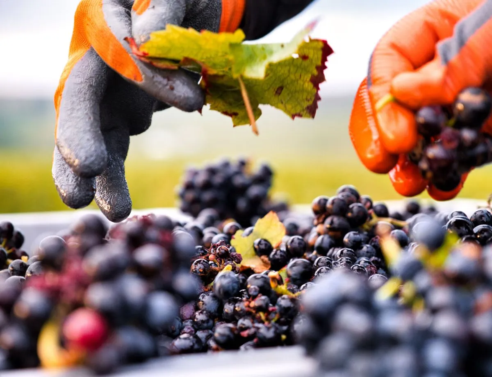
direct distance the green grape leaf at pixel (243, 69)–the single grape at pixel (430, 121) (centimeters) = 8.9
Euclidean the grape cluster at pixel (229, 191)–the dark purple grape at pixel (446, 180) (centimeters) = 29.5
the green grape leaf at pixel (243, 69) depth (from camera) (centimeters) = 31.9
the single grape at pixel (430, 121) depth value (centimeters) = 28.7
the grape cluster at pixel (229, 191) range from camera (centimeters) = 57.3
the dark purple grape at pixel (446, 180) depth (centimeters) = 29.5
